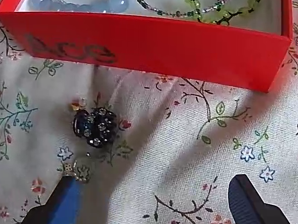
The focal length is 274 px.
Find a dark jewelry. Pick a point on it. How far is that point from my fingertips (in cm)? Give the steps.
Where the fingertips would meet: pixel (157, 185), depth ≈ 12.9 cm
Dark jewelry: pixel (96, 126), depth ≈ 15.8 cm
Forward = object depth - fingertip depth = 15.8 - 12.9 = 2.9 cm
Right of the fingertips ≈ -3.5 cm
Down from the fingertips ≈ -2.7 cm
Straight-line distance = √(forward² + right² + down²) = √(2.9² + (-3.5)² + (-2.7)²) = 5.3 cm
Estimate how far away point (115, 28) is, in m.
0.140
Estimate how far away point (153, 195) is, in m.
0.149
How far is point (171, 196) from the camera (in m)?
0.148
